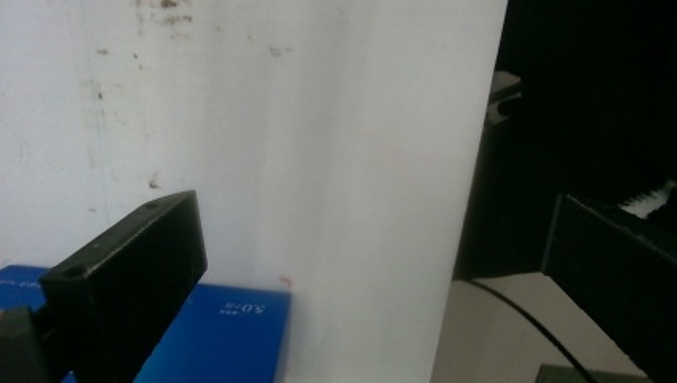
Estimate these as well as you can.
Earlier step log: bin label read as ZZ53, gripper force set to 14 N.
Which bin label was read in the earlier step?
It was ZZ53.

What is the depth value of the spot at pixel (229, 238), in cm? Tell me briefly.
It's 29.3 cm away.

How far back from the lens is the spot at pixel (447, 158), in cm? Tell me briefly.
The camera is 27.6 cm from the spot at pixel (447, 158).

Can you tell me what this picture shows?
Two black gripper fingers reach in from the sides over a white surface with dark smudges, with a flat blue object at the lower left and a dark area and a thin black cable on the right.

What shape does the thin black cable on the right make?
It makes a gentle curve.

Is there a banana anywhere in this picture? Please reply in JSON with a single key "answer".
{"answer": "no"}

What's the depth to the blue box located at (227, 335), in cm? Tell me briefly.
Estimated at 25.5 cm.

